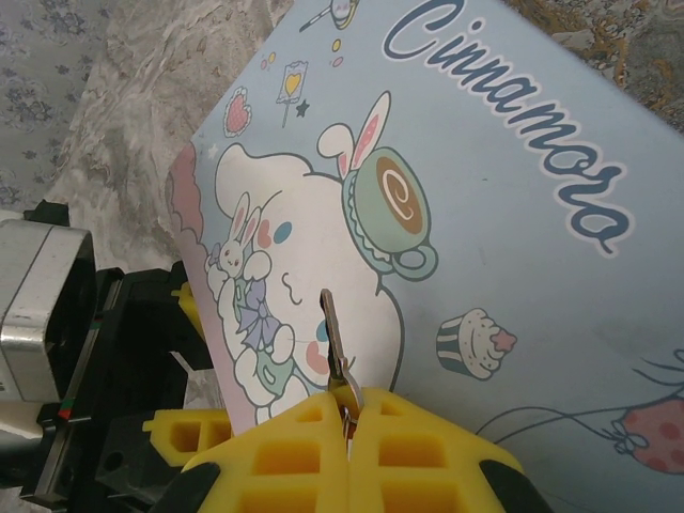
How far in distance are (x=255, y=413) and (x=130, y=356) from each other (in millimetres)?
84

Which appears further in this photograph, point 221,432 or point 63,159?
point 63,159

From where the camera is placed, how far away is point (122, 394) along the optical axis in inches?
6.30

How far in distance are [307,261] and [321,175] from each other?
2.7 centimetres

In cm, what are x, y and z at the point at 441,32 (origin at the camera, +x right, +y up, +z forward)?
(2.7, 6.2, 11.5)

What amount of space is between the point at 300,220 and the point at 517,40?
7.3 centimetres

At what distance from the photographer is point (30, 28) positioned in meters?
0.489

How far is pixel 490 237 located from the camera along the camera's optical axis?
0.098m

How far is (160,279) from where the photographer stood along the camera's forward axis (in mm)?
185

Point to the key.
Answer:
(333, 337)

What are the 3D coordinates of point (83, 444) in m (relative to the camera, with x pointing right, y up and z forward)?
(-0.090, -0.065, 0.143)

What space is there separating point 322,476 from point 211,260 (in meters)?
0.098

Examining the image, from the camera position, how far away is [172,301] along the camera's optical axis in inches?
6.97

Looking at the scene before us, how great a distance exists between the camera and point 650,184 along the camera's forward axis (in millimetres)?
81

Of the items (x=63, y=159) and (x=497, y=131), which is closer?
(x=497, y=131)

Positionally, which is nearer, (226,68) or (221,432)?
(221,432)

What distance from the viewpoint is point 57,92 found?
528 millimetres

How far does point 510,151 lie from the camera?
3.86 inches
